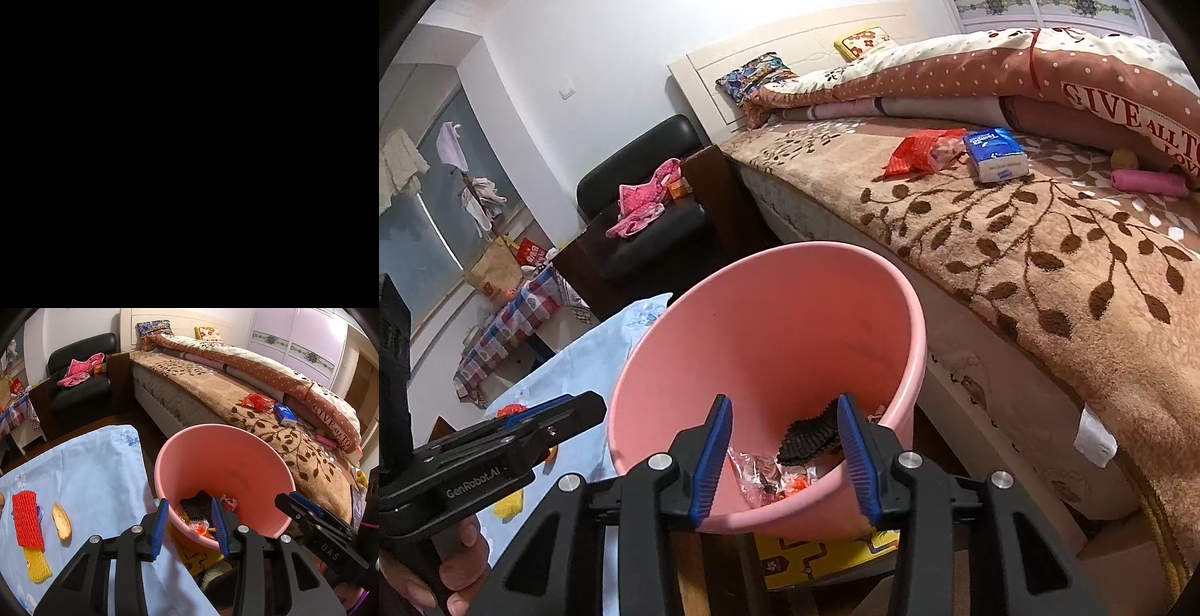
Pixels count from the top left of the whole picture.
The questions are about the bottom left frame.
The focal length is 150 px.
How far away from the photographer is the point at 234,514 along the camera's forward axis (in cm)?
9.3

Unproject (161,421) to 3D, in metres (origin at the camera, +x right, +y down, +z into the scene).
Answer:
(-0.172, -0.257, 0.829)

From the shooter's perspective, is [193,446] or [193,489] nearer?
[193,446]

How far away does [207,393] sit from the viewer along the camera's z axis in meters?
0.441

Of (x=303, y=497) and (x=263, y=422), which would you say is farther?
(x=263, y=422)

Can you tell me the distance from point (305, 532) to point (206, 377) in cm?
60.9

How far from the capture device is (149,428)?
1.048 meters

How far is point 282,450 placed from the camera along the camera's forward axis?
29.9 cm

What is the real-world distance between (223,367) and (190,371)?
0.566ft

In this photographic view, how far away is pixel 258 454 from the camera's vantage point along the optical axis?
10.61 inches

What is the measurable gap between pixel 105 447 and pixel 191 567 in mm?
329

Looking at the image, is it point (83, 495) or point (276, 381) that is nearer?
point (83, 495)

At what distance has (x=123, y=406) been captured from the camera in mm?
1114

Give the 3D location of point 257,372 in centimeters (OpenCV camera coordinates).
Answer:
(26.3, -35.7, 44.3)

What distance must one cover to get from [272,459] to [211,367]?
2.216 ft

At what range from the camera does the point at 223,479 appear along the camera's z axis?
1.180 ft

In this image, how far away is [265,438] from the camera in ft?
1.061
